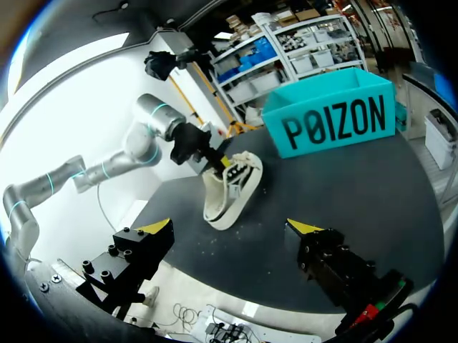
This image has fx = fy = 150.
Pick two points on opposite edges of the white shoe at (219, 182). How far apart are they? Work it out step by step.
Actual size ≈ 13.7 cm
Edge pixels: (204, 173), (247, 199)
Size in pixels = √((247 - 204)² + (199 - 173)²) = 50 px
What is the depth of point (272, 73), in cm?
176.2
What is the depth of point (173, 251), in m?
0.39
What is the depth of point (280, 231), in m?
0.28
